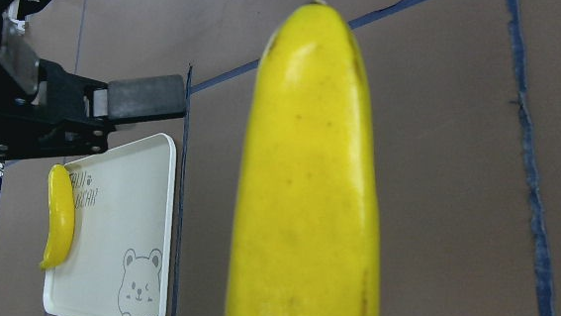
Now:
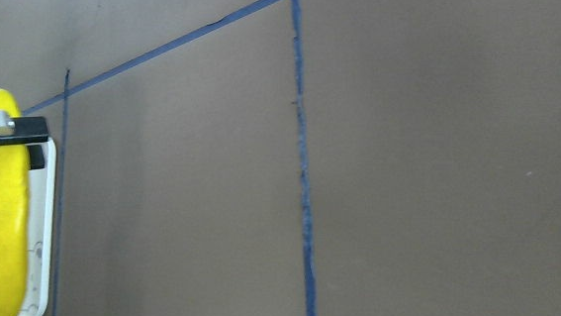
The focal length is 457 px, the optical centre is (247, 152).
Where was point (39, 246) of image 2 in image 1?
[155, 253]
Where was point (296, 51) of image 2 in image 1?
[512, 37]
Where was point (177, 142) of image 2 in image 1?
hidden
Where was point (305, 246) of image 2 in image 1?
[534, 285]
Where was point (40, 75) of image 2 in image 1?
[157, 72]
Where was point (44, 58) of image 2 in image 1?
[161, 55]
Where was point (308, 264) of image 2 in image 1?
[540, 310]
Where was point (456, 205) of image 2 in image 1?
out of view
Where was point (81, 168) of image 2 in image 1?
[207, 173]
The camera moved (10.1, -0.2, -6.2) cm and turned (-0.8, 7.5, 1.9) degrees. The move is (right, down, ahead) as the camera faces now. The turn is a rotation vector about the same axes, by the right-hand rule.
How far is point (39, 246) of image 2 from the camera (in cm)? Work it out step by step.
In image 1: (155, 253)
Lens distortion: small
Corrected for the turn = (155, 253) rotated by (0.8, -7.5, -1.9) degrees = (95, 254)
Parallax in x = 95 - 39 = 56 px
Pixels from centre = 95 - 247 = -152 px
Depth = (focal length · move right - pixels from centre · move ahead) / parallax = (457 · 10.1 - (-152) · (-6.2)) / 56 = (4615.7 - 942.4) / 56 = 3673.3 / 56 = 65.6 cm
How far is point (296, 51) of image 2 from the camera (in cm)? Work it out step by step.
In image 1: (512, 37)
Lens distortion: small
Corrected for the turn = (512, 37) rotated by (0.8, -7.5, -1.9) degrees = (434, 30)
Parallax in x = 434 - 296 = 138 px
Pixels from centre = 434 - 247 = 187 px
Depth = (focal length · move right - pixels from centre · move ahead) / parallax = (457 · 10.1 - 187 · (-6.2)) / 138 = (4615.7 - (-1159.4)) / 138 = 5775.1 / 138 = 41.8 cm
